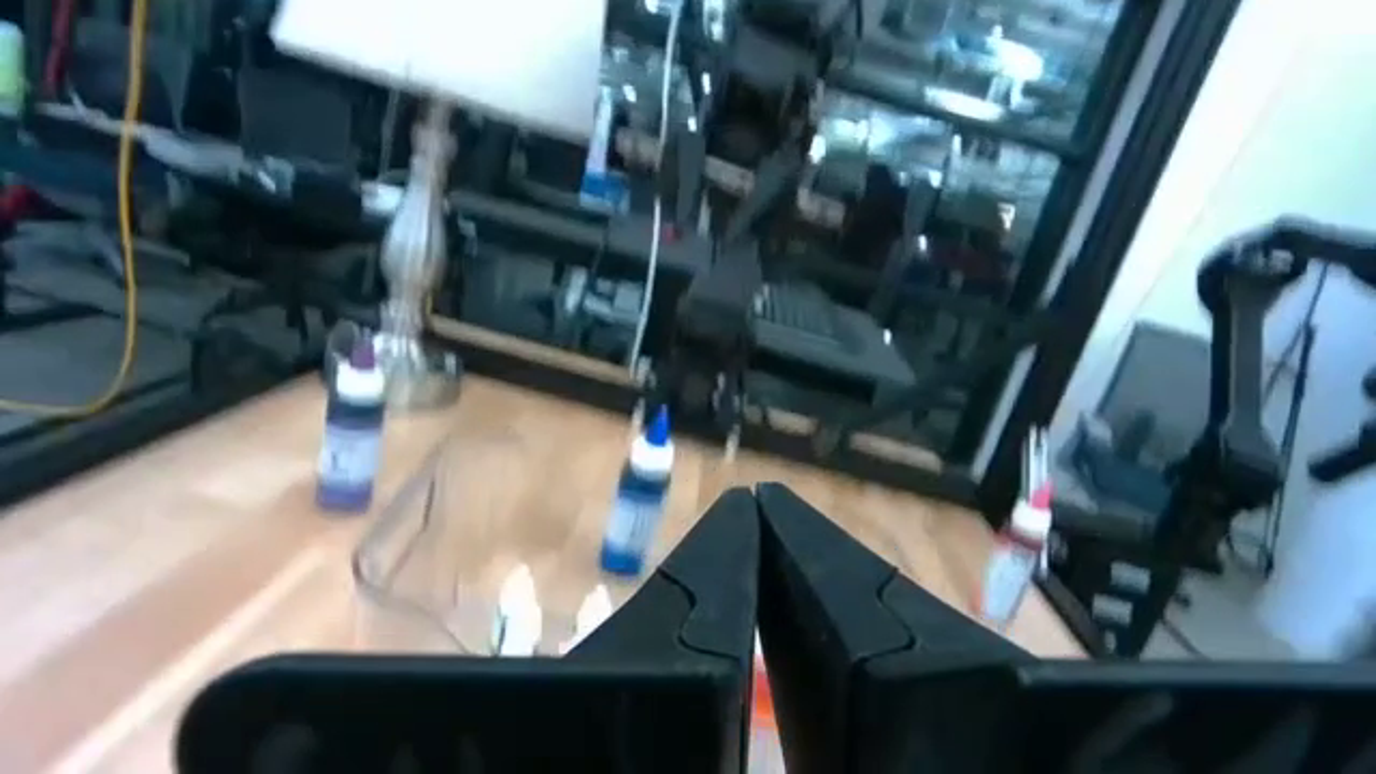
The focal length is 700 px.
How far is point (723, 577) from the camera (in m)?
0.073
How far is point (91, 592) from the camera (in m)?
0.338
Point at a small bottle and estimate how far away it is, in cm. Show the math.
Position in the image: (637, 508)
Endpoints: (619, 575), (664, 409)
Apparent span = sqrt((664 - 619)^2 + (575 - 409)^2) = 172 px
True span: about 11.8 cm
Distance = focal length * true span / apparent span = 700 * 11.8 / 172 = 48.0 cm
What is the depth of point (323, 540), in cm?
42.6
